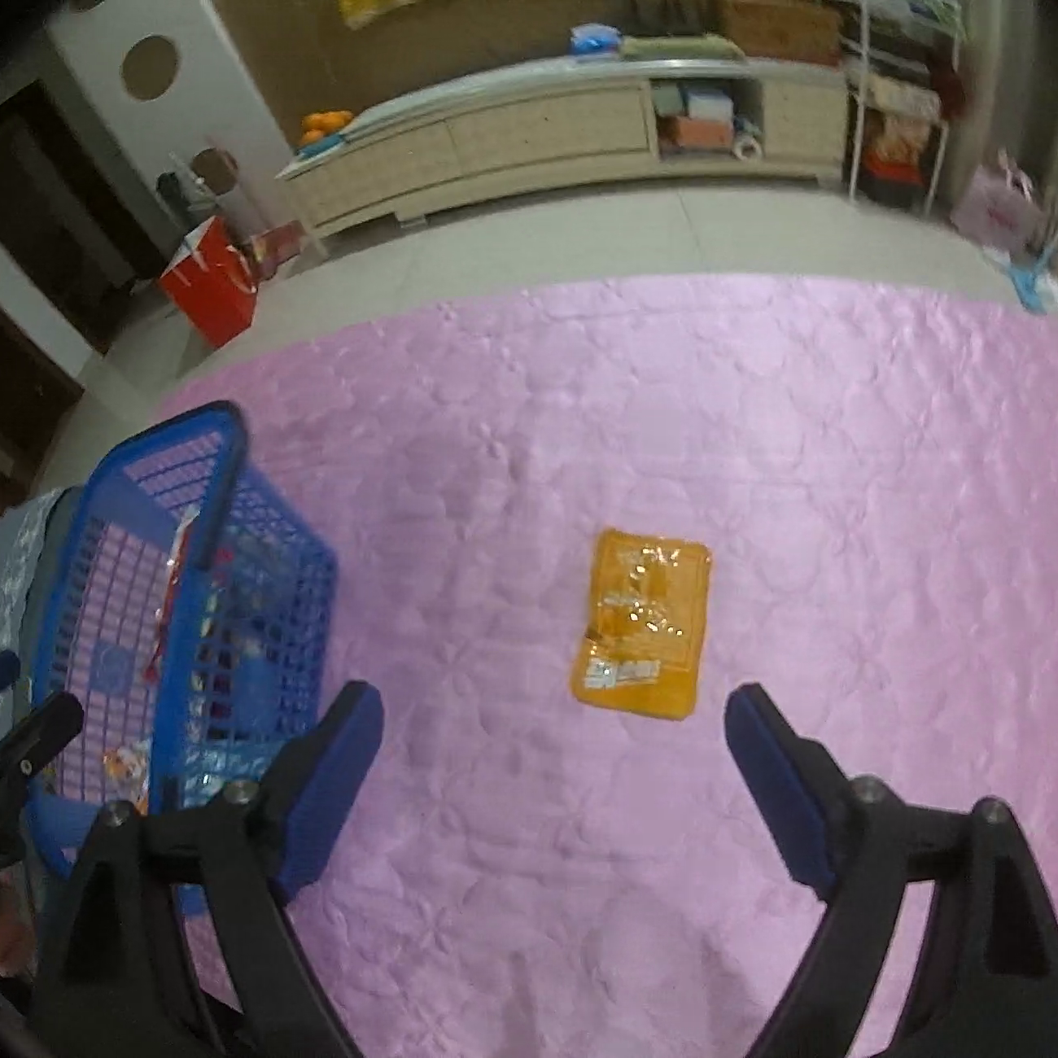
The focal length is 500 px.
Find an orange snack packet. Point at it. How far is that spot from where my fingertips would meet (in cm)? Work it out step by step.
Where the fingertips would meet: pixel (556, 689), depth ≈ 12.9 cm
Orange snack packet: pixel (640, 626), depth ≈ 23.1 cm
Ahead = object depth - fingertip depth = 23.1 - 12.9 = 10.2 cm
Right of the fingertips ≈ 4.0 cm
Down from the fingertips ≈ -0.2 cm
Distance = √(ahead² + right² + down²) = √(10.2² + 4.0² + (-0.2)²) = 11.0 cm
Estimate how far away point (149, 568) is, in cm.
26.9
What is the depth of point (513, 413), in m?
0.306
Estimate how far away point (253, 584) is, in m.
0.218
